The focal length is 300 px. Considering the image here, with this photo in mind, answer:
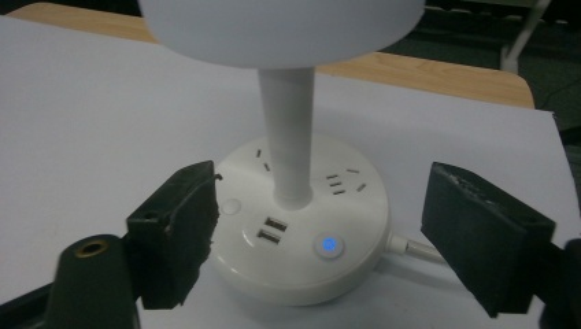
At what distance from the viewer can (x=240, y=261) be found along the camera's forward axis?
6.31 inches

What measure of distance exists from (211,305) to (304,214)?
7.6 centimetres

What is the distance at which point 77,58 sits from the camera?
1.202 feet

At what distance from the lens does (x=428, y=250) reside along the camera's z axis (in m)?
0.172

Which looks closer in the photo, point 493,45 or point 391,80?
point 391,80

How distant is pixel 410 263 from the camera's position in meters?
0.185

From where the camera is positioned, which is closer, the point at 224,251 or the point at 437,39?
the point at 224,251

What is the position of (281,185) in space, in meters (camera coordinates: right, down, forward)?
(-0.005, 0.012, 0.168)

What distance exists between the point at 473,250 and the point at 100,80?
1.257 ft

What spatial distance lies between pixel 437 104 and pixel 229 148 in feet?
0.656

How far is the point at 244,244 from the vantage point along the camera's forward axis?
166 millimetres

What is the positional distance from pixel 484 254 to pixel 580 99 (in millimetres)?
1827

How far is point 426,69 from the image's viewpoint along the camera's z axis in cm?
35.9

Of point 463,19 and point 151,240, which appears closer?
point 151,240

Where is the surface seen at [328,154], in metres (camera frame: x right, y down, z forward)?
(0.026, -0.007, 0.207)

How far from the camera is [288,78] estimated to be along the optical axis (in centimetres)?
11.5

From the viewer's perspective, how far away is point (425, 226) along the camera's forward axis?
97 millimetres

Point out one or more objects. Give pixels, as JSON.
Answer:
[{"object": "white cable", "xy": [414, 248]}]
